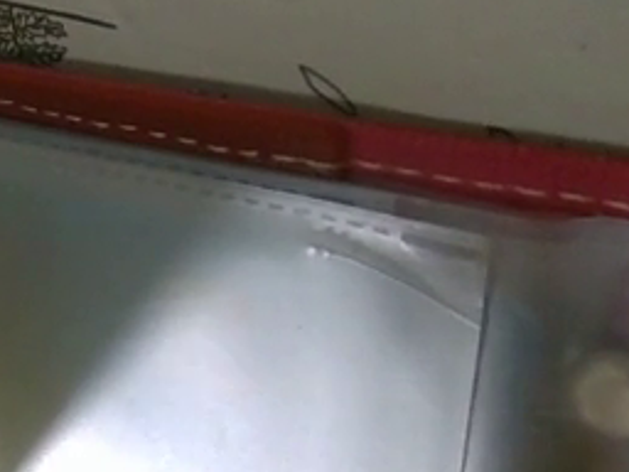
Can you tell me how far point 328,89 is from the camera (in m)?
0.08

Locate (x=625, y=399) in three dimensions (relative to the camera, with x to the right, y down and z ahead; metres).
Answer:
(0.021, 0.012, 0.071)

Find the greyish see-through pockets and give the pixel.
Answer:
[185,463]

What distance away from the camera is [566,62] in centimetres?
6.8

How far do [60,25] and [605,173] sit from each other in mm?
49

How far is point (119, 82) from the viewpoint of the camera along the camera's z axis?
85 mm

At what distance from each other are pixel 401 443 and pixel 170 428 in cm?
2.5

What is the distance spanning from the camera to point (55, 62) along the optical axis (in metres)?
0.09

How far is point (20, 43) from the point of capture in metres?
0.09

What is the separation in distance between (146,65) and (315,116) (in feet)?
0.06

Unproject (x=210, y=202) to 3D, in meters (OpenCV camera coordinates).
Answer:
(-0.009, -0.003, 0.081)

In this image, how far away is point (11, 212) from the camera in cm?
9.3

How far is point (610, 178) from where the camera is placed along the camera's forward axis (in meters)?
0.07

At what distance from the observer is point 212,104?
0.08 metres

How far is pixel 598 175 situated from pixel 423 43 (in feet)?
0.05
